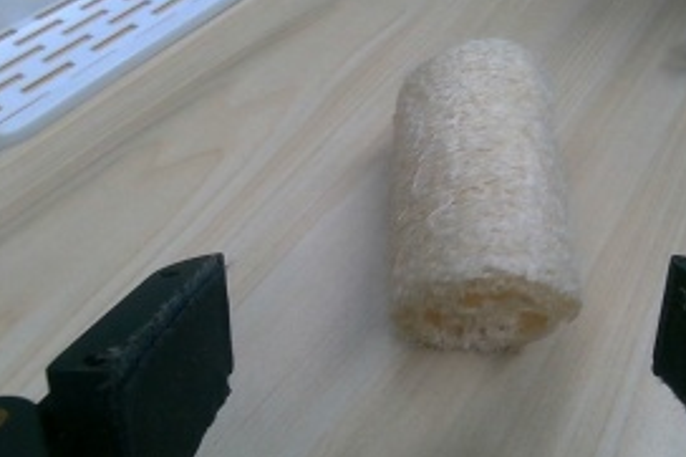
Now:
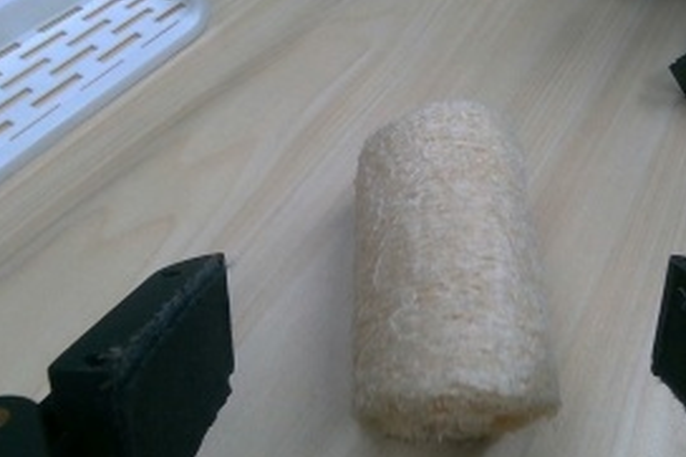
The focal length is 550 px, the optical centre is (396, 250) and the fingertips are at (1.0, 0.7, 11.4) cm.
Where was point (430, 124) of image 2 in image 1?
[468, 57]
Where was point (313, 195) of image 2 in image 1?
[351, 137]
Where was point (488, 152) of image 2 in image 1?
[520, 83]
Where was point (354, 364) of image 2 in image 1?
[391, 266]
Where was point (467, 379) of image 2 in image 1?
[499, 264]
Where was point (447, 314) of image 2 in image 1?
[482, 211]
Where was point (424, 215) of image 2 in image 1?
[462, 132]
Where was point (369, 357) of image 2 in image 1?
[407, 254]
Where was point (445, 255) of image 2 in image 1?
[481, 163]
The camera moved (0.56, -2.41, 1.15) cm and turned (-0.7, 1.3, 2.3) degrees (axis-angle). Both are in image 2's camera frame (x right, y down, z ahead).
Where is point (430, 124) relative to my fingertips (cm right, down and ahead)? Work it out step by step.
Same point in image 1: (468, 57)
Lens distortion: small
Without the rotation = (468, 57) rotated by (0.7, -1.3, -2.3) degrees = (448, 47)
Disparity in y = 47 − 124 = -77 px
Pixels from centre = 47 − 250 = -203 px
Depth = (focal length × move down − pixels from centre × move ahead) / disparity = (550 × (-2.41) − (-203) × 1.15) / (-77) = (-1325.5 − (-233.45)) / (-77) = -1092.05 / (-77) = 14.2 cm
Right of the camera = (x − centre x) × depth / focal length = (430 − 396) × 14.2 / 550 = 0.9 cm
Down from the camera = (y − centre y) × depth / focal length = (124 − 250) × 14.2 / 550 = -3.3 cm
From the fingertips = (right, down, depth) − fingertips = (0.9, -3.3, 14.2) − (1.0, 0.7, 11.4) = (-0.1, -4.0, 2.8) cm
Between the fingers? no
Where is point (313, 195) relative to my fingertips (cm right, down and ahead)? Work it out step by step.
Same point in image 1: (351, 137)
Lens distortion: small
Without the rotation = (351, 137) rotated by (0.7, -1.3, -2.3) degrees = (334, 132)
Disparity in y = 132 − 195 = -63 px
Pixels from centre = 132 − 250 = -118 px
Depth = (focal length × move down − pixels from centre × move ahead) / disparity = (550 × (-2.41) − (-118) × 1.15) / (-63) = (-1325.5 − (-135.7)) / (-63) = -1189.8 / (-63) = 18.9 cm
Right of the camera = (x − centre x) × depth / focal length = (313 − 396) × 18.9 / 550 = -2.9 cm
Down from the camera = (y − centre y) × depth / focal length = (195 − 250) × 18.9 / 550 = -1.9 cm
From the fingertips = (right, down, depth) − fingertips = (-2.9, -1.9, 18.9) − (1.0, 0.7, 11.4) = (-3.9, -2.6, 7.5) cm
Between the fingers? no
